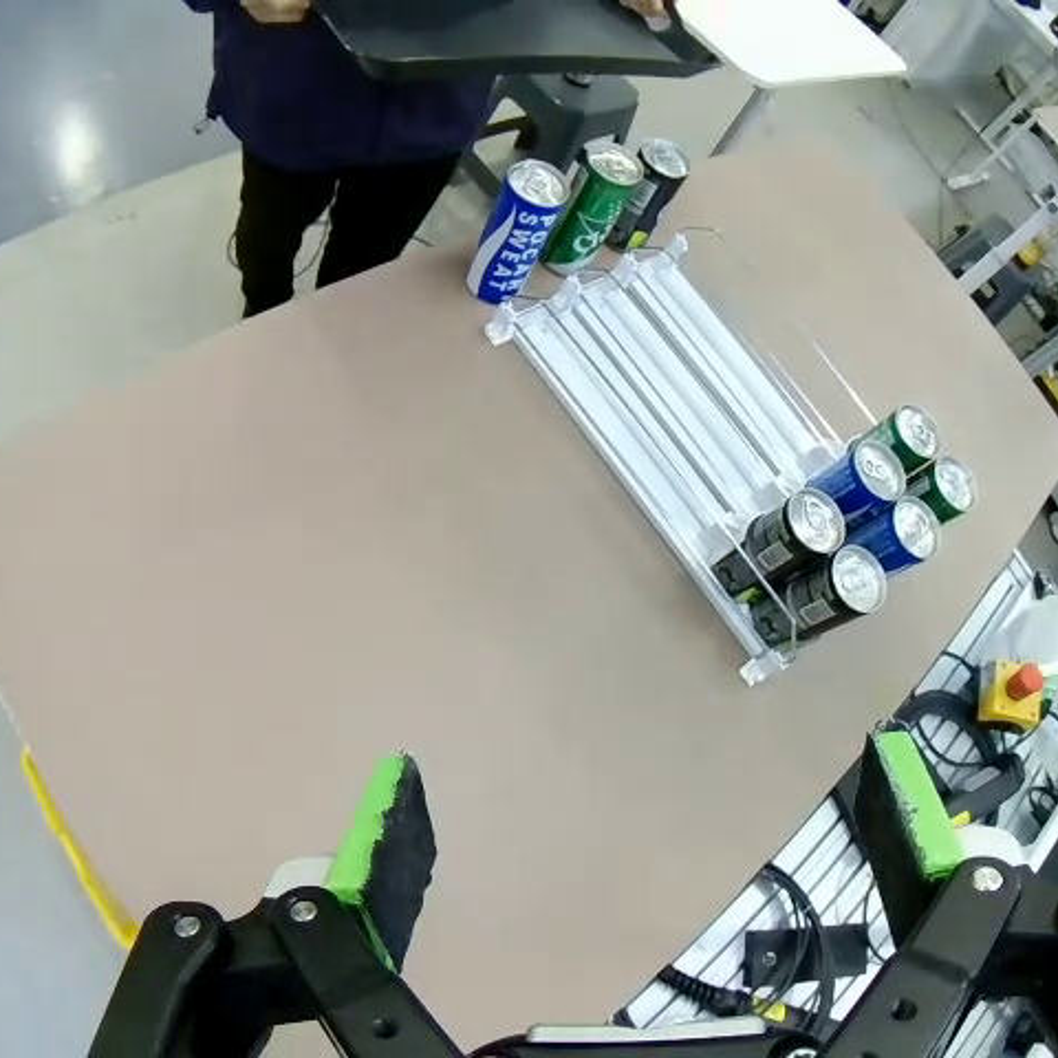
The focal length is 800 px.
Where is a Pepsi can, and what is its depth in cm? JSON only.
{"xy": [865, 479], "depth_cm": 58.2}
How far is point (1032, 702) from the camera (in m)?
0.850
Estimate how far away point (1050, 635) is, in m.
0.926
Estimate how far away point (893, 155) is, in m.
3.083
